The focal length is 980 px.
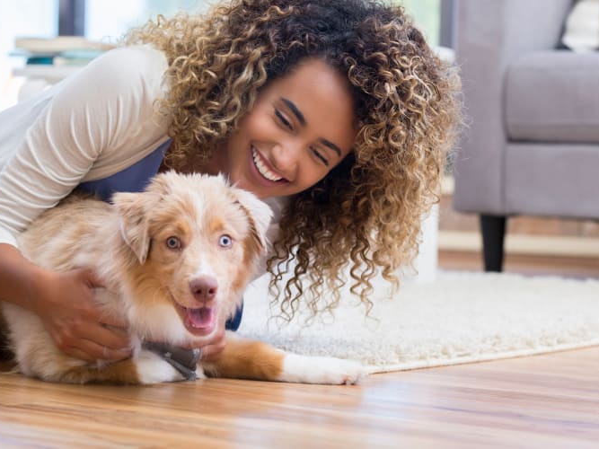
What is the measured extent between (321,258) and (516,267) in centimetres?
237

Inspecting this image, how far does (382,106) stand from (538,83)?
167 cm

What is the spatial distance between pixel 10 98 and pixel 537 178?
2.50m

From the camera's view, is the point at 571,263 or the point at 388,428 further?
the point at 571,263

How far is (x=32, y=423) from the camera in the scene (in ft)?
4.22

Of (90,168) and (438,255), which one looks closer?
(90,168)

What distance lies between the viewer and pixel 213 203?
4.96ft

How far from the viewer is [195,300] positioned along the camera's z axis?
55.8 inches

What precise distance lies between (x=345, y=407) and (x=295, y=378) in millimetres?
215

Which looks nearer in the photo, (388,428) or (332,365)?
(388,428)

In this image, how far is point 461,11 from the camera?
3.50 m

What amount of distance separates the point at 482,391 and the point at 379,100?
1.81 ft

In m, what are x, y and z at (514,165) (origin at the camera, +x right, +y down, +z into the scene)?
(0.74, -0.20, 3.41)

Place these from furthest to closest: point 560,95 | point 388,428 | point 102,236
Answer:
point 560,95, point 102,236, point 388,428

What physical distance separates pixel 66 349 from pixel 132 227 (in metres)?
0.26

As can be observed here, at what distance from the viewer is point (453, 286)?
124 inches

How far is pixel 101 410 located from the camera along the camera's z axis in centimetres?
138

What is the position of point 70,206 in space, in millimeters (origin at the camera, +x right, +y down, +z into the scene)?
(-415, -32, 1779)

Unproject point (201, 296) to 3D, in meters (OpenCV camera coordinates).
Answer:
(-0.14, 0.10, 1.41)

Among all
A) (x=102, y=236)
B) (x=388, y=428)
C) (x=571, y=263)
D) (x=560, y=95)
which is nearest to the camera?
(x=388, y=428)

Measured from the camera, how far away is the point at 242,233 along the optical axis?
156cm

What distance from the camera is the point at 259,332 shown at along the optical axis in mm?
2222

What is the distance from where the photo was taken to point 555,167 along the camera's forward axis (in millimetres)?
3340
